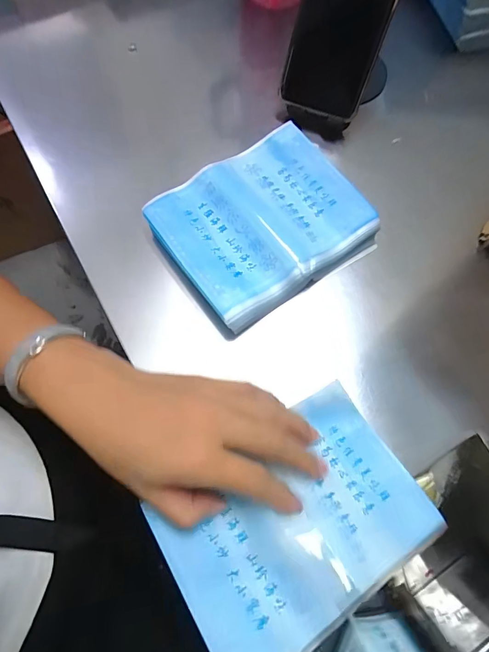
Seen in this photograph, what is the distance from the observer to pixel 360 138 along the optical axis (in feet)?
1.565

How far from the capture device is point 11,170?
90.0 cm

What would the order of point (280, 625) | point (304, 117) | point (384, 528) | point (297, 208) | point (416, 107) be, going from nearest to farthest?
point (280, 625) < point (384, 528) < point (297, 208) < point (304, 117) < point (416, 107)

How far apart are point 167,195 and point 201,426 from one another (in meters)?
0.198

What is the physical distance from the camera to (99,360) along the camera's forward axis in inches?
9.26

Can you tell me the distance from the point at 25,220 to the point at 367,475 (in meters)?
1.140

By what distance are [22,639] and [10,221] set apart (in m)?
1.068

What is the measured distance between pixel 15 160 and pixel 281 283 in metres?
0.888

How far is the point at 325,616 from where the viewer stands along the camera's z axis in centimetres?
21.3

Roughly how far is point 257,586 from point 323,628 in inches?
1.67

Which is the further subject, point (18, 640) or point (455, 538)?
point (455, 538)

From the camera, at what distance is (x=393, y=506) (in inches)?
9.48

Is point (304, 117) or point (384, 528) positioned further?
point (304, 117)

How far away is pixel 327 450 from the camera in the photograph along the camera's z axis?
25.9cm

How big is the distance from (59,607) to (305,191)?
505 mm

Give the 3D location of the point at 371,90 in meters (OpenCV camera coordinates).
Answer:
(0.136, -0.252, 0.393)

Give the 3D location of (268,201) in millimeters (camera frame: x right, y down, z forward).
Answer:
(20, -105, 308)

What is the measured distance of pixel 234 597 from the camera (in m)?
0.219

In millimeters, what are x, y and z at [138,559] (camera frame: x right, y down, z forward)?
(-124, 272, 427)

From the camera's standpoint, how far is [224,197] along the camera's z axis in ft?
1.000

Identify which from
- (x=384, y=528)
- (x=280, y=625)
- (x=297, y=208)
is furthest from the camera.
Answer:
(x=297, y=208)

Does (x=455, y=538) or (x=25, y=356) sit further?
(x=455, y=538)

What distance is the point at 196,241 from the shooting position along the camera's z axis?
0.294 metres
